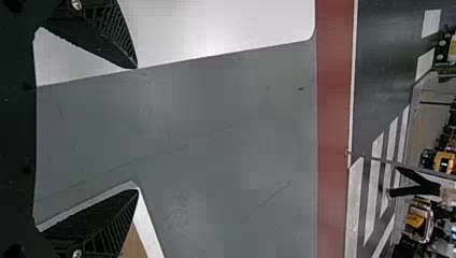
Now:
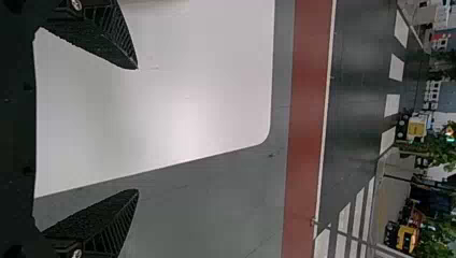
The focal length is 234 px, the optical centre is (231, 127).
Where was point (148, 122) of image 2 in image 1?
[219, 8]
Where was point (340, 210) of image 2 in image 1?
[373, 139]
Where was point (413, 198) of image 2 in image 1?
[452, 125]
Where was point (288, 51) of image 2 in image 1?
out of view
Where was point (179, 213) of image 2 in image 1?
[223, 146]
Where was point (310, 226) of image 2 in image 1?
[344, 157]
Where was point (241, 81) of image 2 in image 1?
out of view
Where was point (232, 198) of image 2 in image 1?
[269, 131]
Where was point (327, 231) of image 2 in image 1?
[361, 159]
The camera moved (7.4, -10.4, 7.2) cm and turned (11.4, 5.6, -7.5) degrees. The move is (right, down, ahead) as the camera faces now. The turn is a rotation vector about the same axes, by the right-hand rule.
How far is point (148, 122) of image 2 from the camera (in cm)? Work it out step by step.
Same point in image 1: (219, 8)
Lens distortion: small
Corrected for the turn = (219, 8) rotated by (-11.4, -5.6, 7.5) degrees = (209, 59)
Parallax in y = 59 − 122 = -63 px
Pixels from centre = 59 − 127 = -68 px
Depth = (focal length × move down − pixels from centre × move ahead) / parallax = (234 × (-10.4) − (-68) × 7.2) / (-63) = (-2433.6 − (-489.6)) / (-63) = -1944 / (-63) = 30.9 cm
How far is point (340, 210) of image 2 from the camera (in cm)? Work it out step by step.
Same point in image 1: (373, 139)
Lens distortion: small
Corrected for the turn = (373, 139) rotated by (-11.4, -5.6, 7.5) degrees = (342, 202)
Parallax in y = 202 − 210 = -8 px, too small to triangulate
Depth ≈ 382.5 cm
